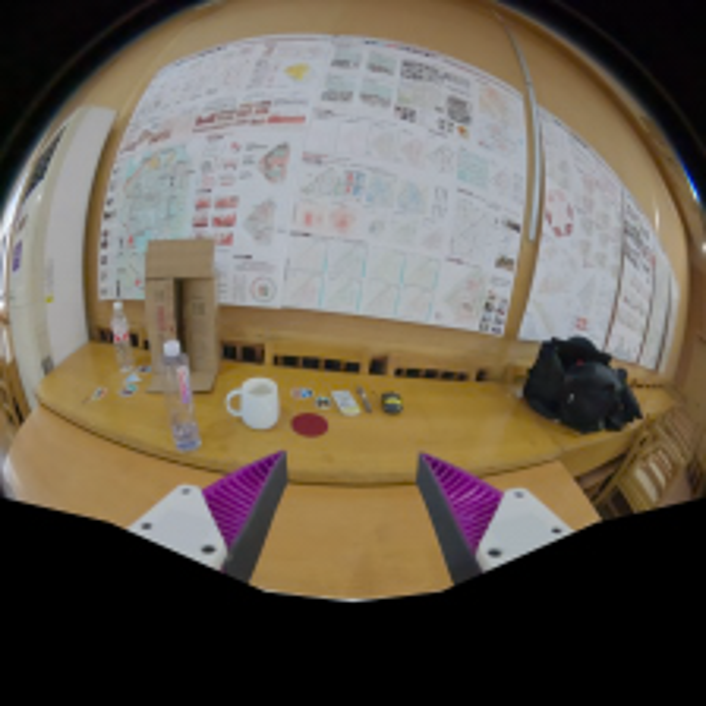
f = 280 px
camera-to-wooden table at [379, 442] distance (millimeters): 624
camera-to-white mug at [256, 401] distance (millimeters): 555
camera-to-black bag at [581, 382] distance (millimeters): 644
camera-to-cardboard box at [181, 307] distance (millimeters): 689
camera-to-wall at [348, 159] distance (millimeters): 701
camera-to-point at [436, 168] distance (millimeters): 723
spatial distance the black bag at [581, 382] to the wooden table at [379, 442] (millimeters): 676
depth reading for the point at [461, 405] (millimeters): 833
